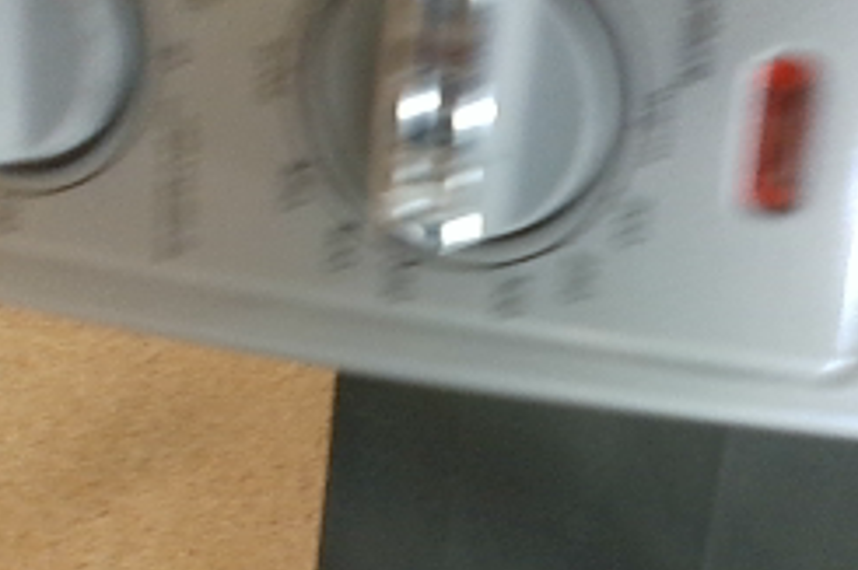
<question>Next: overall length of the red indicator lamp. [cm]</question>
<answer>About 2 cm</answer>
<question>Which of the wooden tabletop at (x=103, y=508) and the red indicator lamp is the camera farther from?</question>
<answer>The wooden tabletop</answer>
<question>What depth does the camera see the shiny round knob at? [cm]</question>
<answer>About 12 cm</answer>
